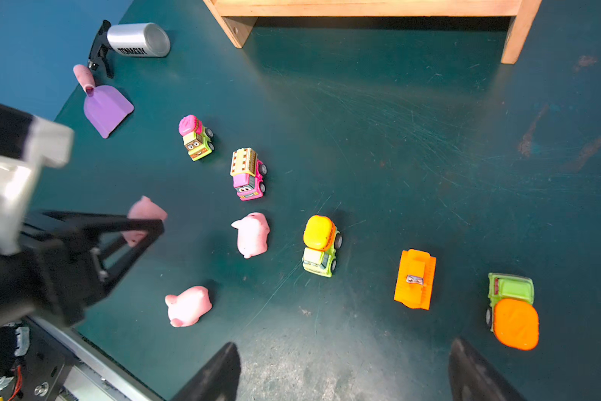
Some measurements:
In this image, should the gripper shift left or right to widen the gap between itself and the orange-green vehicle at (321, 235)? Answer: right
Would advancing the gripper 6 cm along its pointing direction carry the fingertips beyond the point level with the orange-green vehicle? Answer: no
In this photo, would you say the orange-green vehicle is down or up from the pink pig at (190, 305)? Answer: up
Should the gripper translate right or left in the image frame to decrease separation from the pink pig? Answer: left
